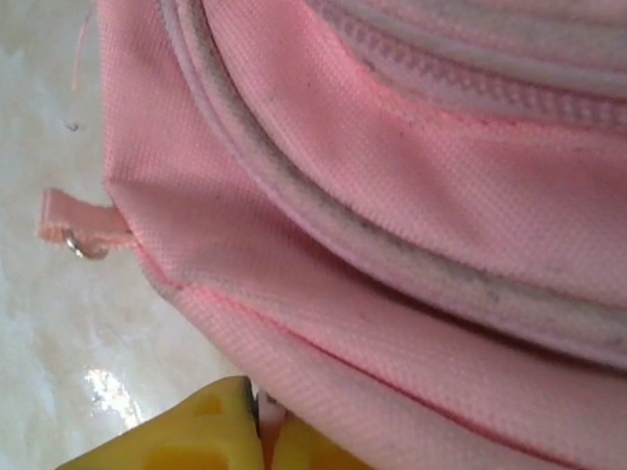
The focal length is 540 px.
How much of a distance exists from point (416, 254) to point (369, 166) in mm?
12

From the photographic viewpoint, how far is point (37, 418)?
0.529 feet

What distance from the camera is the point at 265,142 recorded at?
0.222 ft

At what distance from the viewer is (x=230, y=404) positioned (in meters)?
0.083

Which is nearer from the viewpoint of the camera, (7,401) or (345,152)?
(345,152)

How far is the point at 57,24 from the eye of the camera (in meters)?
0.197

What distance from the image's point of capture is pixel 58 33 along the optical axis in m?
0.196

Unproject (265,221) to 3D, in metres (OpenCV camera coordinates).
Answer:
(-0.006, -0.002, 0.069)

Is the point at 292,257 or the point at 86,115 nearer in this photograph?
the point at 292,257

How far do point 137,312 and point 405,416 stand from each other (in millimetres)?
123

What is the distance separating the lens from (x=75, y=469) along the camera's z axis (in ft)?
0.211

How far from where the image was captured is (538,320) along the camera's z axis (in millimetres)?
58

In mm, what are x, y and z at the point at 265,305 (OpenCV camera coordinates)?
(-6, 8, 62)

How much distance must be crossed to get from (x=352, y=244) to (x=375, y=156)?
0.035 ft

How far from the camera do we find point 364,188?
0.064m

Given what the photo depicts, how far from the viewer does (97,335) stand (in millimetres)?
163

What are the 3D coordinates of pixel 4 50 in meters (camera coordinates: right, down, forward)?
(-0.121, -0.073, 0.199)

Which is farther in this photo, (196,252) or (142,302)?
(142,302)

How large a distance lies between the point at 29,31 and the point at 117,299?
117mm
